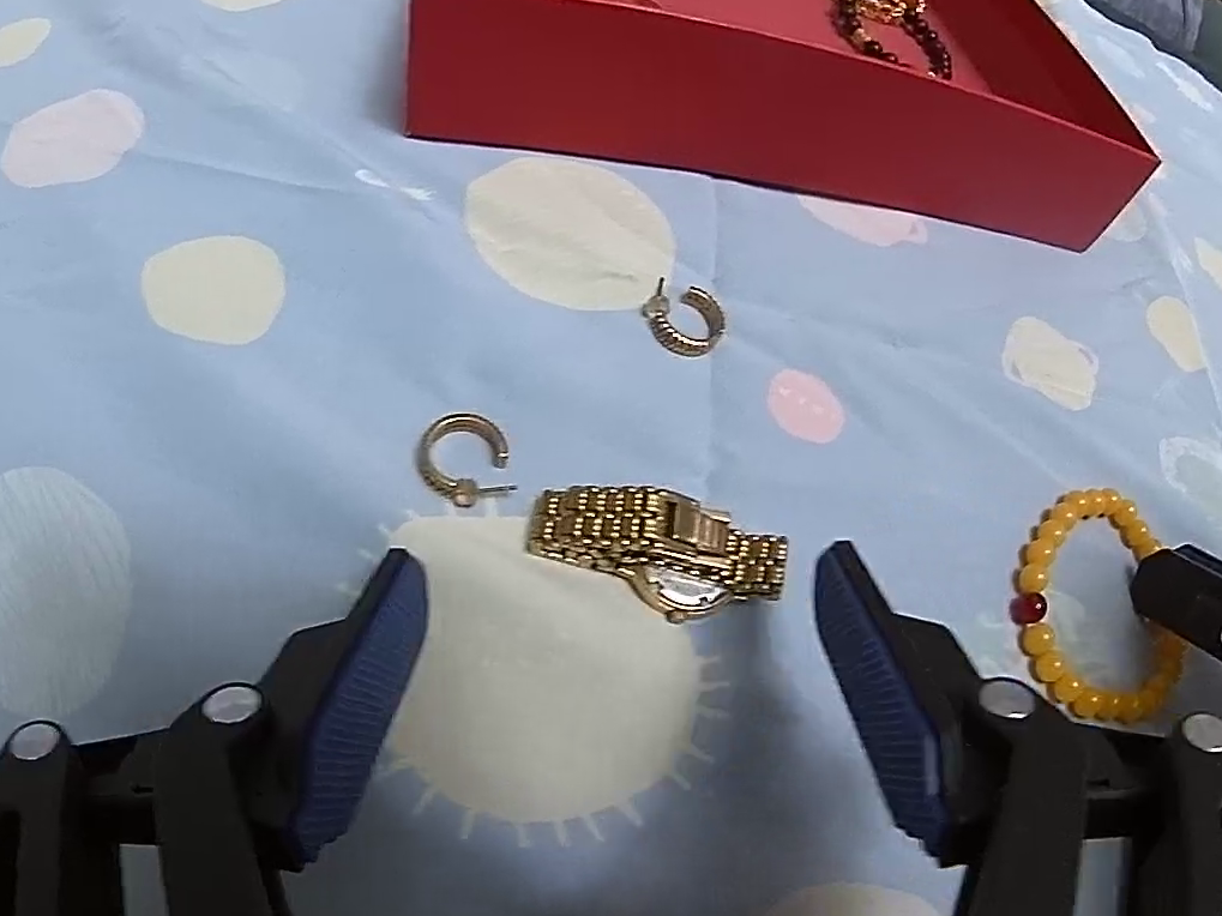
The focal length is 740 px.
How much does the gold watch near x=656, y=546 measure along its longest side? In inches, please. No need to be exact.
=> 2 in.
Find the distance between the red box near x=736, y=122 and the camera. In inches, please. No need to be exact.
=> 7 in.
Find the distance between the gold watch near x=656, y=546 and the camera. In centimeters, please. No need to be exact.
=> 13 cm.
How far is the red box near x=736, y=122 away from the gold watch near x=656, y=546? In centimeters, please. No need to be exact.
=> 11 cm.
